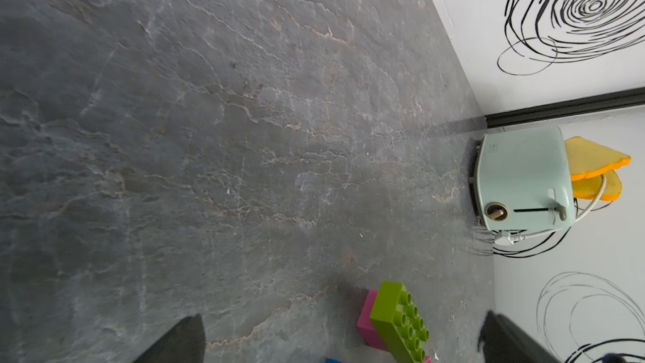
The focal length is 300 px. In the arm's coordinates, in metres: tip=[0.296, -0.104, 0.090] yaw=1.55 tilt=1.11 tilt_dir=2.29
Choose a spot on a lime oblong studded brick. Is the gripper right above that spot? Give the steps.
Lime oblong studded brick: at (396, 320)
Going straight down, the gripper lands at: (194, 292)
Gap right in the picture ≈ 0.132 m
Gap up in the picture ≈ -0.036 m
Picture right, in the arm's axes = (cos(yaw), sin(yaw)) = (cos(1.55), sin(1.55)) = (0.021, 1.000)
Picture up, in the arm's axes = (-sin(yaw), cos(yaw)) = (-1.000, 0.021)
Move = gap right × picture right + gap up × picture up = 0.132 × (0.021, 1.000) + (-0.036) × (-1.000, 0.021) = (0.039, 0.131) m
Goal = tip + move = (0.296, -0.104) + (0.039, 0.131) = (0.335, 0.027) m
Length of the move = √(0.039² + 0.131²) = 0.137 m
Lined up (within 0.02 m)? 0.137 ≥ 0.02, so no
